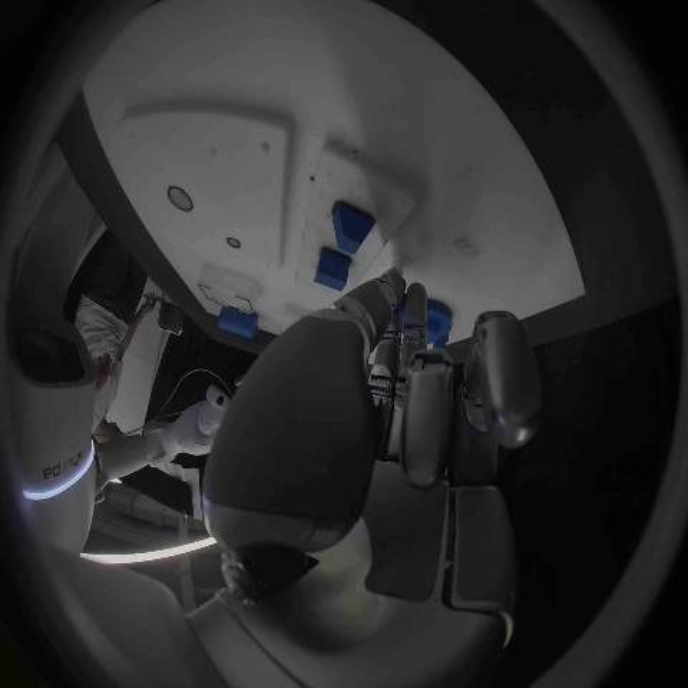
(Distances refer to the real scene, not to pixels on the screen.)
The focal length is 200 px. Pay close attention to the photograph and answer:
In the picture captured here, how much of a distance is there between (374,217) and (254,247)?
0.10 meters

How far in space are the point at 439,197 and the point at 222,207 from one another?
0.14 metres

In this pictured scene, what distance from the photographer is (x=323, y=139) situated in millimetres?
73

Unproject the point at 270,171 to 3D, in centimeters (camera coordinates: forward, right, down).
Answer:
(8.2, -4.0, -7.3)

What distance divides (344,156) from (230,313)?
0.28 metres

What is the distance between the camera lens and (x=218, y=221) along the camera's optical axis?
117 millimetres

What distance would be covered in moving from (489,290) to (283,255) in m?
0.18

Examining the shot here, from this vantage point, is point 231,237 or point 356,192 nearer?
point 356,192

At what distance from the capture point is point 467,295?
0.511 ft

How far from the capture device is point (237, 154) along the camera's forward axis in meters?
0.07

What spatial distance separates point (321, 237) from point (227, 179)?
67 millimetres

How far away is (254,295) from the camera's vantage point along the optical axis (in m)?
0.22

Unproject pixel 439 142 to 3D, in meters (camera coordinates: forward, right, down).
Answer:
(0.064, 0.041, -0.073)

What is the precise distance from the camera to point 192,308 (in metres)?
0.38

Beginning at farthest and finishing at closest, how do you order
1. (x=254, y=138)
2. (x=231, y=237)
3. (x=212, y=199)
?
(x=231, y=237) → (x=212, y=199) → (x=254, y=138)

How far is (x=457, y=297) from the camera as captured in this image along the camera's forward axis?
162 millimetres

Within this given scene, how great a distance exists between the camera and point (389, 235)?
0.11m

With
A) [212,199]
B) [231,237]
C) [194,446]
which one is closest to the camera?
[212,199]

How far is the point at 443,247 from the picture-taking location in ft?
0.39

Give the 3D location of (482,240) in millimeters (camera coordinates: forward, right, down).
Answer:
(102, 88, -55)

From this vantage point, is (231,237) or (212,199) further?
(231,237)

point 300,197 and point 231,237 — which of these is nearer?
point 300,197

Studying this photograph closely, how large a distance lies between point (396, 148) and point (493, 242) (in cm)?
8.1
